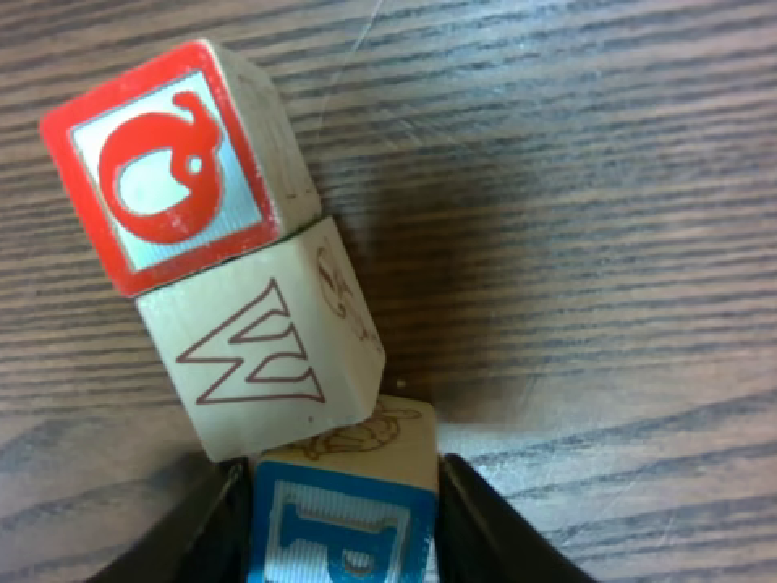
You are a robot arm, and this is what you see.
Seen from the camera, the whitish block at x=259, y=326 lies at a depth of 0.080 m.
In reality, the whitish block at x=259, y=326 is 0.036 m wide.
